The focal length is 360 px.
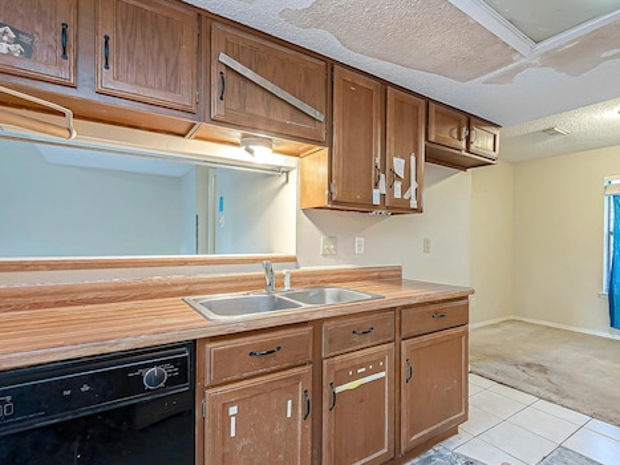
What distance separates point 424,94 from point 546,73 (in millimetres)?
698

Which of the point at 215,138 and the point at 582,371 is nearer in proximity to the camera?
the point at 215,138

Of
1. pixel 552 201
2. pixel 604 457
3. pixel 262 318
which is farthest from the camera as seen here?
pixel 552 201

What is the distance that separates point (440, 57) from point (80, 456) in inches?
85.9

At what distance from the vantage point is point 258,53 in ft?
5.61

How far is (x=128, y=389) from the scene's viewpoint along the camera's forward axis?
1184 millimetres

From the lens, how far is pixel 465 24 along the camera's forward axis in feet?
5.09

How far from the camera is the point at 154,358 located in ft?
4.00

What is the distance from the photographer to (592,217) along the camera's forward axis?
420 centimetres

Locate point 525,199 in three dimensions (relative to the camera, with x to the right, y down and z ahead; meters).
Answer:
(3.20, -0.48, 4.99)

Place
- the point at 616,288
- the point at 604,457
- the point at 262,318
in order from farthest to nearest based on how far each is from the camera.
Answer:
the point at 616,288, the point at 604,457, the point at 262,318

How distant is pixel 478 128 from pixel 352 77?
3.91 feet

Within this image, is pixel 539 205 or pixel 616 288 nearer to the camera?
pixel 616 288

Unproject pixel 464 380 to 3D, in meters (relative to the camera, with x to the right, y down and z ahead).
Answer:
(0.96, 0.92, 2.11)

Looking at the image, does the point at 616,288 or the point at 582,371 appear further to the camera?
the point at 616,288

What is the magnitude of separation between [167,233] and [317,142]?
115cm

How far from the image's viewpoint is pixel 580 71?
186cm

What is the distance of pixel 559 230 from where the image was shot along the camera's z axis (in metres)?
4.56

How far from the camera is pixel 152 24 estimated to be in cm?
149

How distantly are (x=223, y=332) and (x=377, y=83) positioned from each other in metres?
1.61

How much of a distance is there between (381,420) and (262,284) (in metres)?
0.95

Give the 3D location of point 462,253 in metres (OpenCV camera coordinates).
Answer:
(1.37, 0.18, 3.06)

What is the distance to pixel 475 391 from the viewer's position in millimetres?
2763
